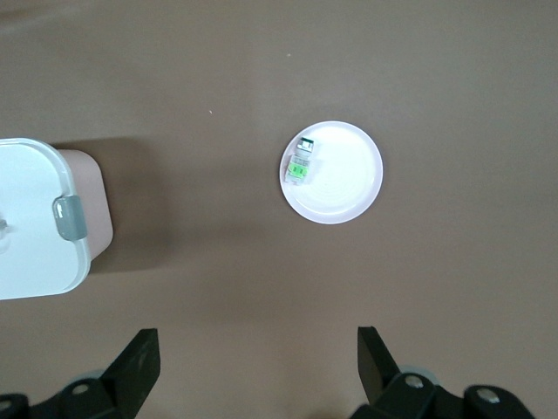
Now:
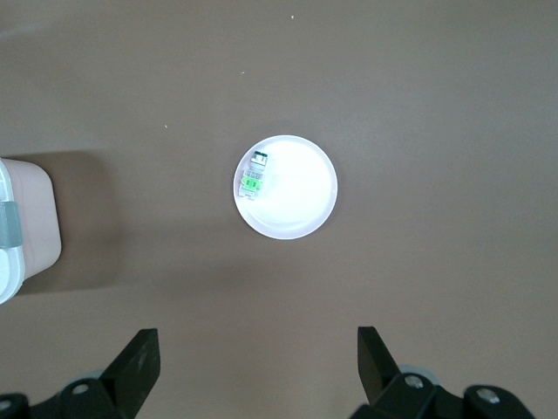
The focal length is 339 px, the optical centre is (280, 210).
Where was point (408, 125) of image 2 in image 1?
[457, 109]
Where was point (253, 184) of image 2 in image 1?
[300, 171]
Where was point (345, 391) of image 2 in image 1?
hidden
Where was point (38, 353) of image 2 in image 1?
[97, 326]
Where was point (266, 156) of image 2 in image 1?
[312, 142]
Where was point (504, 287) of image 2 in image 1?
[539, 269]
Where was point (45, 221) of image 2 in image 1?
[99, 208]
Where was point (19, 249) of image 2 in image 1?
[85, 240]
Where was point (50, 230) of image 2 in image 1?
[103, 217]
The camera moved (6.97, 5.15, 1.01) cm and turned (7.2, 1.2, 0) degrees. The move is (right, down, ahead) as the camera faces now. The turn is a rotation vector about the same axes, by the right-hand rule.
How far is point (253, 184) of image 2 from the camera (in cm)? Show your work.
Same point in image 1: (300, 171)
Lens distortion: small
Without the rotation = (300, 171) rotated by (-7.2, -1.2, 0) degrees = (293, 214)
Disparity in x = 293 - 253 = 40 px
Pixels from centre = 293 - 280 = 13 px
Depth = (focal length × move right - pixels from centre × move ahead) / disparity = (339 × 6.97 - 13 × 1.01) / 40 = (2362.83 - 13.13) / 40 = 2349.7 / 40 = 58.7 cm
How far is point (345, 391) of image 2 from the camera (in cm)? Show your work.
Same point in image 1: hidden, so can't triangulate
Depth by eye ≈ 65.8 cm
